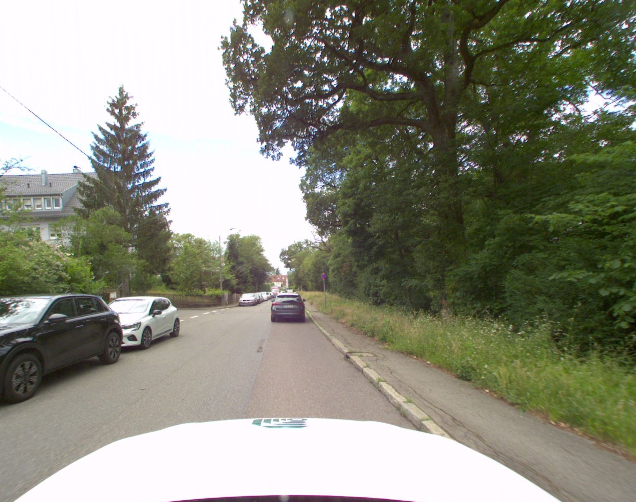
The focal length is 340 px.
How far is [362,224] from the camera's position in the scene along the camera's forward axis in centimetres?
2010

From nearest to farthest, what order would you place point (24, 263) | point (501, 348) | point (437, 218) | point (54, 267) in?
point (501, 348) → point (24, 263) → point (54, 267) → point (437, 218)

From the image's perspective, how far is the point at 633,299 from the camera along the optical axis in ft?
20.0

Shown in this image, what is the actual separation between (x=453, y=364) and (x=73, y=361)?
6.64 meters

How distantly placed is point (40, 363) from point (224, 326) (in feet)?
32.2

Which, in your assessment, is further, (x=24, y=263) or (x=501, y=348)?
(x=24, y=263)

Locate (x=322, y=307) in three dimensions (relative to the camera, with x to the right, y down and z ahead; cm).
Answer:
(19, 423, 2554)

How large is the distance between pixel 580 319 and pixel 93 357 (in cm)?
978

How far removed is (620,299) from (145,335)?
10319mm

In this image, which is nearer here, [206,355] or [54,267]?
[206,355]

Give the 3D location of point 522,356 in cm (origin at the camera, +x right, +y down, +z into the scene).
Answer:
(319, 167, 564)

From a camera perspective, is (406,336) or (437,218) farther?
(437,218)

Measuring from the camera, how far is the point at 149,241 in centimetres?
2566

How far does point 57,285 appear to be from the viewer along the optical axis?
9.66m

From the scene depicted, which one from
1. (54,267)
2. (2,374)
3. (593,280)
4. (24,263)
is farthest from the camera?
(54,267)

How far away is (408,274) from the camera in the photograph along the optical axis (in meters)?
18.7

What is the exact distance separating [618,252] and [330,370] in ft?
21.7

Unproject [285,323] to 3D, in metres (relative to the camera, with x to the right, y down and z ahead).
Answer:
(-1.63, 3.42, 15.80)

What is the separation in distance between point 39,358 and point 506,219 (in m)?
11.5

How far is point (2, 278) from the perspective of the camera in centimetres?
825

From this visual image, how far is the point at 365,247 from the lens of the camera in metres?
20.2

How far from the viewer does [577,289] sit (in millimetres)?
7810

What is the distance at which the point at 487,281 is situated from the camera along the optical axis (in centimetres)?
1295
